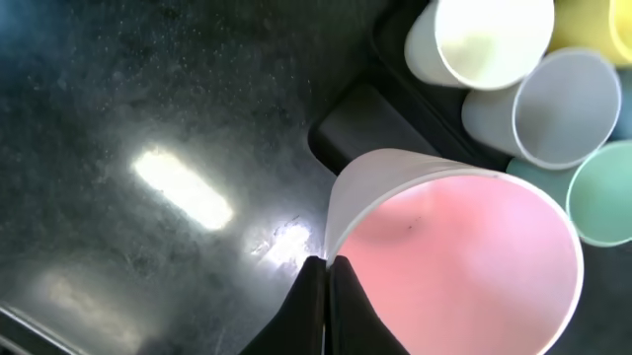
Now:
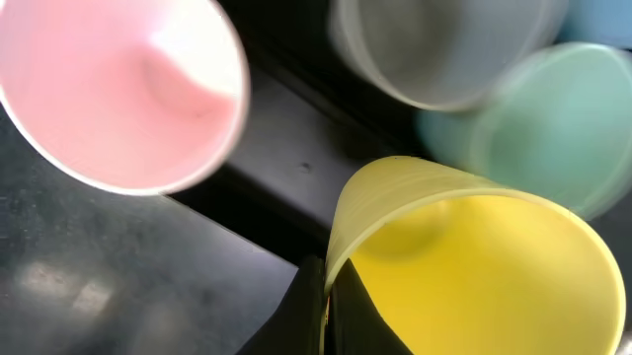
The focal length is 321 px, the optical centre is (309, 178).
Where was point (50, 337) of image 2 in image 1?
[230, 299]
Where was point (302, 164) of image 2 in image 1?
hidden
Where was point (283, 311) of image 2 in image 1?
on the gripper
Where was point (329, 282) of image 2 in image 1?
on the gripper
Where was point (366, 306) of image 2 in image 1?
on the gripper
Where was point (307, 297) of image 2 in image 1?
on the gripper
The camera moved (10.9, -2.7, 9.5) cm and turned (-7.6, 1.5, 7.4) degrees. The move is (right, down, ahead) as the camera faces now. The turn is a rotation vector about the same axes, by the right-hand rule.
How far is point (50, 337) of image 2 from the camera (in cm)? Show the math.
In image 1: (230, 299)
Lens distortion: small
Corrected for the turn = (230, 299) rotated by (7.6, -1.5, -7.4) degrees = (238, 262)
Shift in x = 238 − 50 = 188 px
Pixels from centre = 238 − 309 = -71 px
Depth = (focal length × move right − pixels from centre × move ahead) ÷ shift = (321 × 10.9 − (-71) × 9.5) ÷ 188 = (3498.9 − (-674.5)) ÷ 188 = 4173.4 ÷ 188 = 22.2 cm
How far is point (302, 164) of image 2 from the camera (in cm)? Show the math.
In image 1: hidden, so can't triangulate
Depth by eye ≈ 21.3 cm
